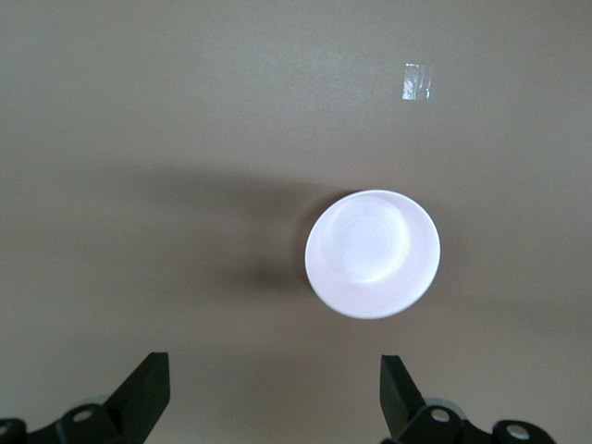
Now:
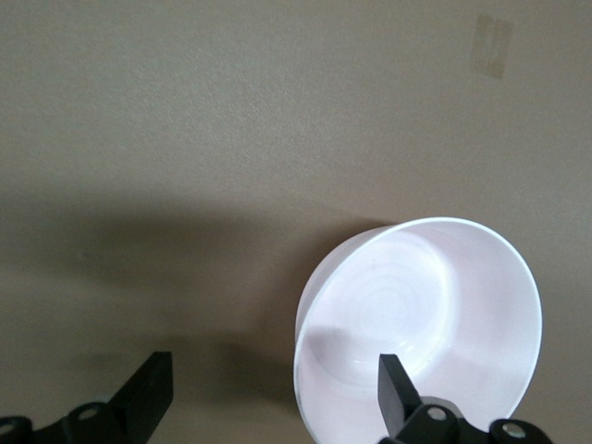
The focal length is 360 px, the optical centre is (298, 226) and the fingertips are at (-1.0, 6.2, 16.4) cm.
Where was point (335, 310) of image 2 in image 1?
[335, 238]
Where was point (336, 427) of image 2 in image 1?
[332, 293]
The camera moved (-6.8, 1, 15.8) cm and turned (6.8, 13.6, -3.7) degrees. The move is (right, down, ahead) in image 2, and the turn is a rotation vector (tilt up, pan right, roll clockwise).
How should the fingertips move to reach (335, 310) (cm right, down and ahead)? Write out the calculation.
Match in image 1: (335, 238)
Lens distortion: small
Corrected for the turn = (335, 238) rotated by (-6.8, -13.6, 3.7) degrees = (247, 281)
Disparity in x = 247 − 335 = -88 px
Pixels from centre = 247 − 298 = -51 px
Depth = (focal length × move right − pixels from centre × move ahead) / disparity = (360 × (-6.8) − (-51) × 15.8) / (-88) = (-2448 − (-805.8)) / (-88) = -1642.2 / (-88) = 18.7 cm
Right of the camera = (x − centre x) × depth / focal length = (335 − 298) × 18.7 / 360 = 1.9 cm
Down from the camera = (y − centre y) × depth / focal length = (310 − 226) × 18.7 / 360 = 4.4 cm
Offset = (right, down, depth) − fingertips = (1.9, 4.4, 18.7) − (-1.0, 6.2, 16.4) = (2.9, -1.8, 2.3) cm
Between the fingers? no
